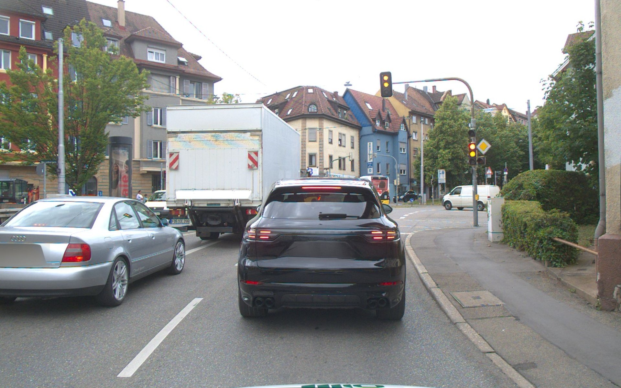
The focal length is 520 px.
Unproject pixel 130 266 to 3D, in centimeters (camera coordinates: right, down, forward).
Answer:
(-254, 99, 717)

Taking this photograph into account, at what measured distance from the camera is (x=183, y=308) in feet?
22.2

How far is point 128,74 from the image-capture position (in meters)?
28.4

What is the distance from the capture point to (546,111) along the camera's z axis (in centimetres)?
1722

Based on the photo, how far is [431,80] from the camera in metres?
21.4

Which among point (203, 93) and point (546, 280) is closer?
point (546, 280)

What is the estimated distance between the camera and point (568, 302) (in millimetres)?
6565

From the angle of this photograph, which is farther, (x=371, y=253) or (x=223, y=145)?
(x=223, y=145)

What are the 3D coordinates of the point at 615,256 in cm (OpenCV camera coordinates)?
(356, 75, 621)

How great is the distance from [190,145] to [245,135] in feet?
4.79

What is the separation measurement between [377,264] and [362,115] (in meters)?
74.7

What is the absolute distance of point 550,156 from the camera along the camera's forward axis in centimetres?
1709

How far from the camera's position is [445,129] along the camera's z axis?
210 feet

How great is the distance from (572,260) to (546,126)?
31.8 feet

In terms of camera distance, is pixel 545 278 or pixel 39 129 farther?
pixel 39 129

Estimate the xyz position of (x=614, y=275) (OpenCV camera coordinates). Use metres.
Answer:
(3.57, 0.97, 6.24)

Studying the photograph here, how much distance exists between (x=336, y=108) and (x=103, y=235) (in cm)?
6816

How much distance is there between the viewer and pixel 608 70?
6.40 metres

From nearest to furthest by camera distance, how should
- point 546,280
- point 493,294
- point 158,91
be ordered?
point 493,294
point 546,280
point 158,91

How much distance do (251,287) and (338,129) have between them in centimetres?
6836

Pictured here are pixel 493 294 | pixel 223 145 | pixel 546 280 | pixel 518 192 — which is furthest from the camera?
pixel 518 192

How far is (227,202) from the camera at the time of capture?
43.4ft

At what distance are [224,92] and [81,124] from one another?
25.3 metres
